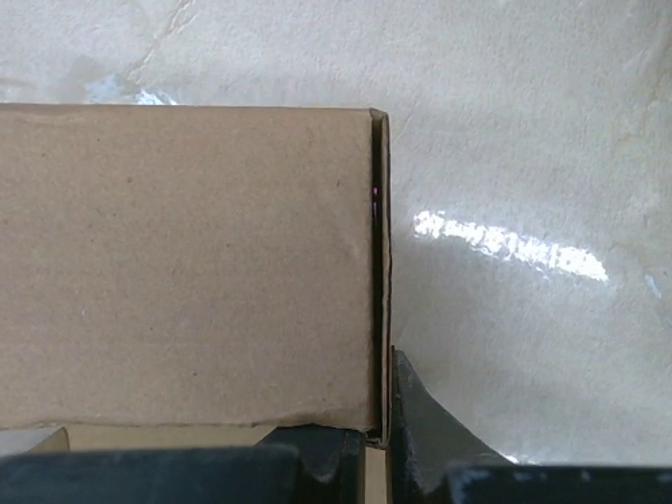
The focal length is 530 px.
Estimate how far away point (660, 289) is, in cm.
18.7
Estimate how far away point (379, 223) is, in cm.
9.7
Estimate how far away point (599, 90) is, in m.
0.185
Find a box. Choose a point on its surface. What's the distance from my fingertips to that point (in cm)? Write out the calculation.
Where the fingertips would meet: pixel (376, 360), depth: about 14.9 cm
Box: pixel (156, 264), depth: about 9.1 cm
Forward = object depth - fingertip depth = 9.1 - 14.9 = -5.8 cm
Right of the fingertips: about -3.7 cm
Down from the fingertips: about -2.3 cm
Straight-line distance = sqrt(forward^2 + right^2 + down^2) = sqrt((-5.8)^2 + (-3.7)^2 + (-2.3)^2) = 7.3 cm
